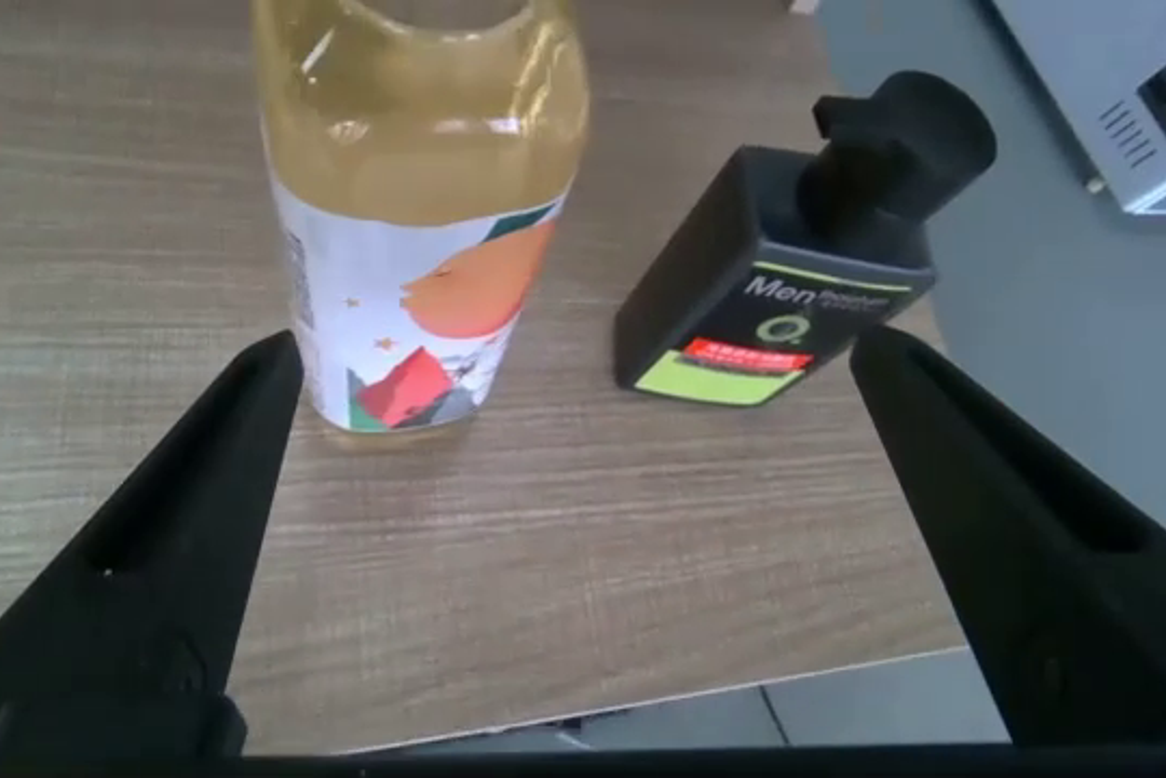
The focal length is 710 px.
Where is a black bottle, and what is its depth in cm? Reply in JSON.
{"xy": [778, 271], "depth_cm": 19.7}
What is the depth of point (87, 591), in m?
0.07
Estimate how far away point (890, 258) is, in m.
0.19
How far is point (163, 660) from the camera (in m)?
0.07
